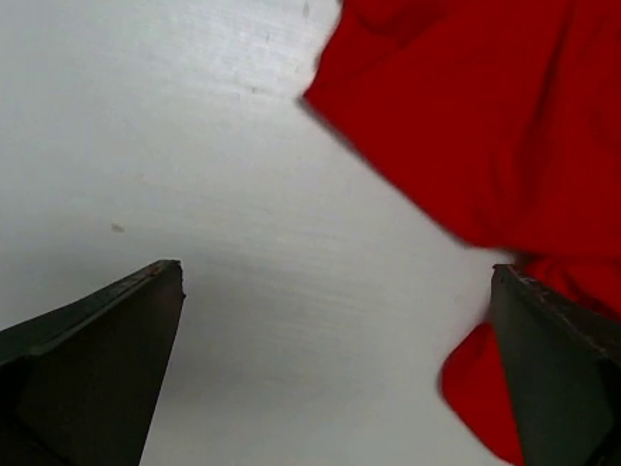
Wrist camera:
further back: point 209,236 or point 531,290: Point 209,236
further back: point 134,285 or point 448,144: Point 448,144
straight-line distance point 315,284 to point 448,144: 0.113 metres
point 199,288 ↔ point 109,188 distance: 0.072 metres
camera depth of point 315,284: 0.326 metres
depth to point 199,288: 0.315 metres
